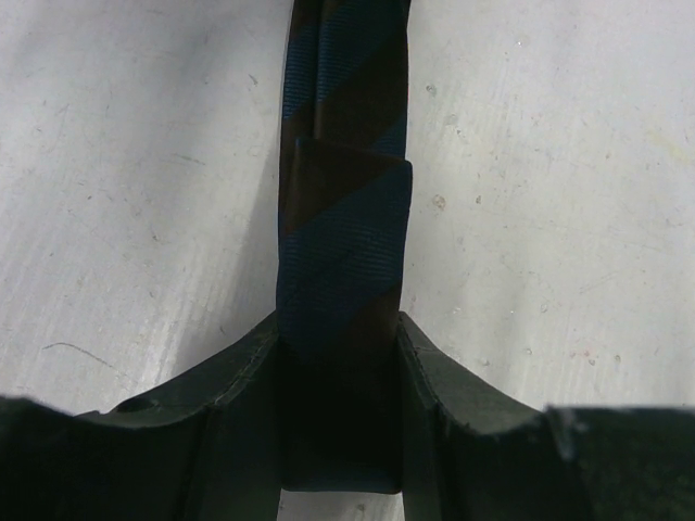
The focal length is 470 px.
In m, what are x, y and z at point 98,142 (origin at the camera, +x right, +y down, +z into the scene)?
(-0.080, -0.038, 0.152)

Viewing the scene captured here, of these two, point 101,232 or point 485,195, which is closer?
point 101,232

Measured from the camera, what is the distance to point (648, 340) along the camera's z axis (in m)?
0.175

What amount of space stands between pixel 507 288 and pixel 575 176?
0.054 metres

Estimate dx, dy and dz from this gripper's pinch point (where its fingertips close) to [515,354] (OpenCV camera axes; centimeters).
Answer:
(6.1, 1.5, 1.6)

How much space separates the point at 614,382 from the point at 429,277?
81 millimetres

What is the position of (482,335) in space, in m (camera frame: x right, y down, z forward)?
(0.048, 0.027, 0.164)

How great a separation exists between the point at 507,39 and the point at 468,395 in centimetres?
15.8

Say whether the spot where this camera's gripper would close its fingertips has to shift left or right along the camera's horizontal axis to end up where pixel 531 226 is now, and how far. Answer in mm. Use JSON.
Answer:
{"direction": "right", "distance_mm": 70}

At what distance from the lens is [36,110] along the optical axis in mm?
150

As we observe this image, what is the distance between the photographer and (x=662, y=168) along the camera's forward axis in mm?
188

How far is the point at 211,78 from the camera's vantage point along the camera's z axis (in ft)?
0.529

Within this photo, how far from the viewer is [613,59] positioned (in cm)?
19.2

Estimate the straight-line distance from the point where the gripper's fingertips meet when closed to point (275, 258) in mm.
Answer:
30

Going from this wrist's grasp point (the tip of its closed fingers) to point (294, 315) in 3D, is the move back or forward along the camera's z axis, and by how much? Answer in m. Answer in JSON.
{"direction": "back", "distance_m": 0.030}

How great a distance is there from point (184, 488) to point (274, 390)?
54mm

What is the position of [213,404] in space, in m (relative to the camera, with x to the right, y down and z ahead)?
(-0.021, 0.023, 0.075)

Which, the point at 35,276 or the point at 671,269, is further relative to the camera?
the point at 671,269

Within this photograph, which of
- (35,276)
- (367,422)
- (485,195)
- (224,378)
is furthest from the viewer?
(485,195)

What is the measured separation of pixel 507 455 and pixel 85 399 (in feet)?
0.447

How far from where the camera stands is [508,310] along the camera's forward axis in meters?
0.167

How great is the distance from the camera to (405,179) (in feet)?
0.447

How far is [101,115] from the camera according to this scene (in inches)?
6.04

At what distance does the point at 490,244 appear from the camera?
0.170m

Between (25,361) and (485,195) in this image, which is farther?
(485,195)

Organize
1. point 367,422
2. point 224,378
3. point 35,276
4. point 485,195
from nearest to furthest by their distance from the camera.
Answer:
point 224,378 → point 367,422 → point 35,276 → point 485,195
